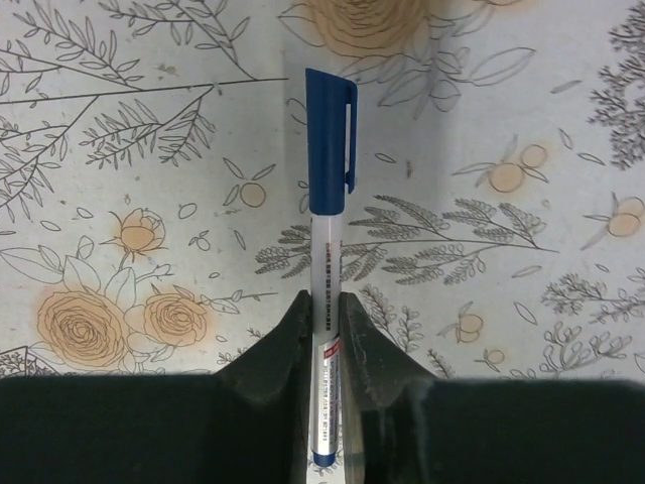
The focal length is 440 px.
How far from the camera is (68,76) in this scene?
145mm

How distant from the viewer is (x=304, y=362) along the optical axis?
10.5 cm

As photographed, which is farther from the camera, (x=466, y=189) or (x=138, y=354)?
(x=138, y=354)

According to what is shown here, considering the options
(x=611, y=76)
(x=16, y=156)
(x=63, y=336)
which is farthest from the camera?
(x=63, y=336)

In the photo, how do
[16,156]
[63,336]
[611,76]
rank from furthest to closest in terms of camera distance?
1. [63,336]
2. [16,156]
3. [611,76]

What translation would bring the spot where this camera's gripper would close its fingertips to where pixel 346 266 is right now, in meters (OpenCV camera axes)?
(0.007, -0.011, 0.017)

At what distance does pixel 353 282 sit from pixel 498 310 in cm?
5.9

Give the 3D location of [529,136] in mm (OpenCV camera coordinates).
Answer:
(69, -35, 144)

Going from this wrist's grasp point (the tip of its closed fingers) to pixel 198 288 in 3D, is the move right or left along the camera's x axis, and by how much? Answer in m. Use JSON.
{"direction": "left", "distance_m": 0.051}

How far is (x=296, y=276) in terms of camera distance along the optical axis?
0.170 m

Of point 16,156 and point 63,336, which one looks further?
point 63,336

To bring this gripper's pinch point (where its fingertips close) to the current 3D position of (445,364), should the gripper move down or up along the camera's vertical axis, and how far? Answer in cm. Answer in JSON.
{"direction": "down", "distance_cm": 3.2}

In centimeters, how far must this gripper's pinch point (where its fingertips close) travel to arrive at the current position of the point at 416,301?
4.1

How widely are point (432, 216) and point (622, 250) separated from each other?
2.84 inches

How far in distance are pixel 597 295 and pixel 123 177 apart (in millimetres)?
183

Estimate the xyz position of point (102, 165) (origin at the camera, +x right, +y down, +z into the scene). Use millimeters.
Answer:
(-79, -27, 156)

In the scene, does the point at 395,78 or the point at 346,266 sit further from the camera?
the point at 346,266

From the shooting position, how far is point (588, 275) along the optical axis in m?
0.162

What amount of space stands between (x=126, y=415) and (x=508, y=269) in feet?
0.512

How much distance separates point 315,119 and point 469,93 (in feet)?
0.175

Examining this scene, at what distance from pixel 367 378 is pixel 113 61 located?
0.428 feet

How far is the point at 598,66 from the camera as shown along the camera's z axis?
0.134 m

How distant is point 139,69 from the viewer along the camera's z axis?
0.143m

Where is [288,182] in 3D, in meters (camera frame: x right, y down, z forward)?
(-0.012, -0.021, 0.155)

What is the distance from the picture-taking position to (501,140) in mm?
145

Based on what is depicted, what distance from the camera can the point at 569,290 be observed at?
165 mm

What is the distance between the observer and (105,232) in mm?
167
